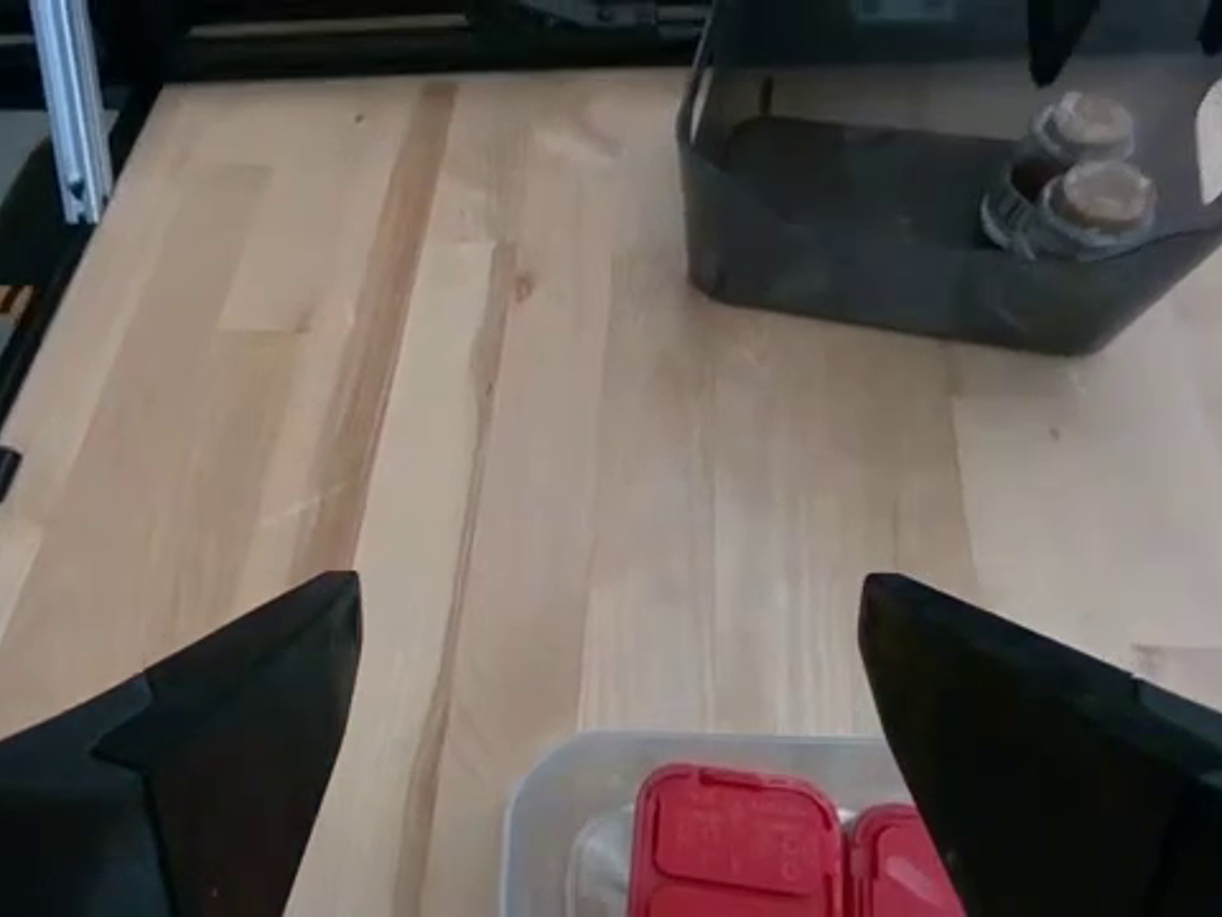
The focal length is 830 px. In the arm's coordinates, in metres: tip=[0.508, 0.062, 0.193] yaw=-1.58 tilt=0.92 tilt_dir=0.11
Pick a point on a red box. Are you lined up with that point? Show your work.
Red box: at (737, 844)
Where the gripper would land, going straight down: (644, 769)
Offset right in the picture ≈ 0.020 m
Offset up in the picture ≈ -0.018 m
Picture right, in the arm's axes = (cos(yaw), sin(yaw)) = (cos(-1.58), sin(-1.58)) = (-0.009, -1.000)
Picture up, in the arm's axes = (-sin(yaw), cos(yaw)) = (1.000, -0.009)
Move = offset right × picture right + offset up × picture up = 0.020 × (-0.009, -1.000) + (-0.018) × (1.000, -0.009) = (-0.018, -0.020) m
Target = tip + move = (0.508, 0.062) + (-0.018, -0.020) = (0.490, 0.042) m
Distance to move = √((-0.018)² + (-0.020)²) = 0.027 m
Lined up (within 0.02 m)? 0.027 ≥ 0.02, so no
